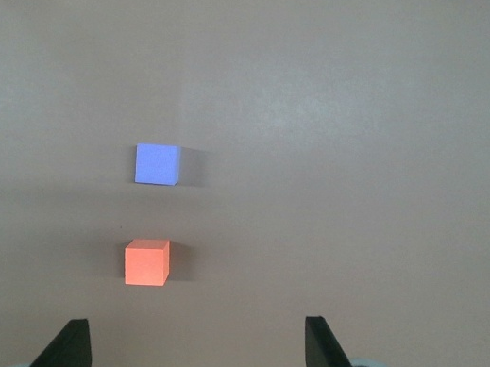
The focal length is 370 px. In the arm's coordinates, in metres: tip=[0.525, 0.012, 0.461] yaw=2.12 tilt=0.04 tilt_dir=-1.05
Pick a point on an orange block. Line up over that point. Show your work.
Orange block: pixel (147, 263)
Going straight down, the gripper lands at: (223, 194)
Offset right in the picture ≈ -0.120 m
Offset up in the picture ≈ -0.102 m
Picture right, in the arm's axes = (cos(yaw), sin(yaw)) = (cos(2.12), sin(2.12)) = (-0.522, 0.853)
Picture up, in the arm's axes = (-sin(yaw), cos(yaw)) = (-0.853, -0.522)
Move = offset right · picture right + offset up · picture up = -0.120 · (-0.522, 0.853) + (-0.102) · (-0.853, -0.522) = (0.150, -0.049) m
New position = tip + move = (0.525, 0.012) + (0.150, -0.049) = (0.675, -0.037) m
Length of the move = √(0.150² + (-0.049)²) = 0.158 m
Lined up already (within 0.02 m)? 0.158 ≥ 0.02, so no
